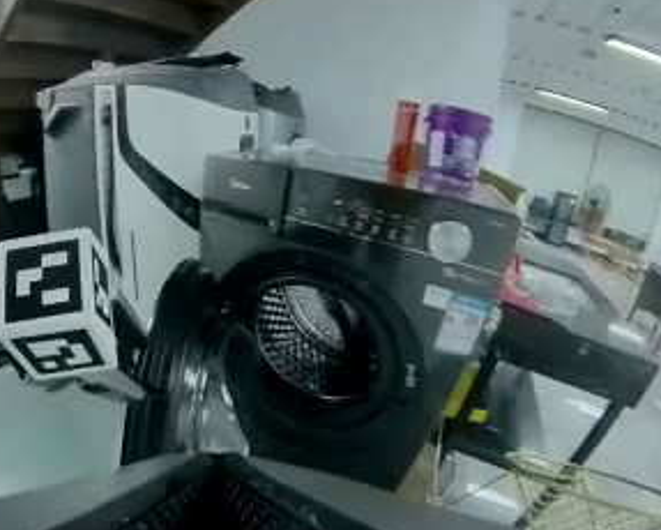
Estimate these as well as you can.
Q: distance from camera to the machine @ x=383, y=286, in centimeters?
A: 61.4 cm
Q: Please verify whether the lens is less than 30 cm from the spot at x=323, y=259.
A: nope
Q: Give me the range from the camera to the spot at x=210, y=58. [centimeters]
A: 93.9 cm
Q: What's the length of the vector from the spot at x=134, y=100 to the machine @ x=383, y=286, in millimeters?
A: 780 mm
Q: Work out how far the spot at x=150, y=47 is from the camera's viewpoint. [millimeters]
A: 1741 mm
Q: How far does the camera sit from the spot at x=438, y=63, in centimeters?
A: 166.6 cm
